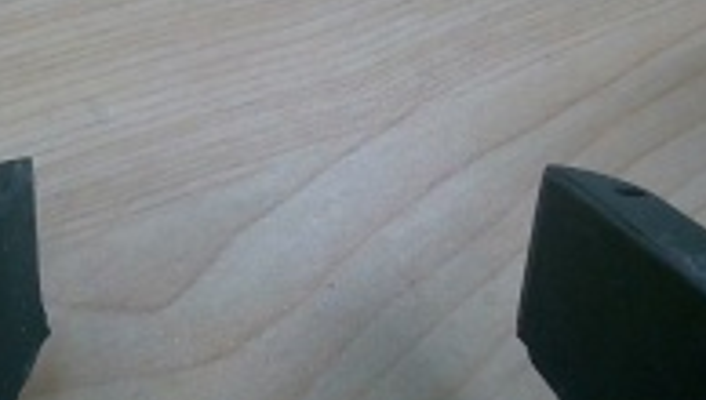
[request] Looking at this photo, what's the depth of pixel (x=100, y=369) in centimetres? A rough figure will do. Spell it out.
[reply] eleven centimetres
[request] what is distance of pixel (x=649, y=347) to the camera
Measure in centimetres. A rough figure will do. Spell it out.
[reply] eight centimetres
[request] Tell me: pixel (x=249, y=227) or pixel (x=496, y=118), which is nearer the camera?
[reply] pixel (x=249, y=227)
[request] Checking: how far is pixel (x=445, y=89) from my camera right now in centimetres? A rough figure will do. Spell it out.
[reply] fifteen centimetres
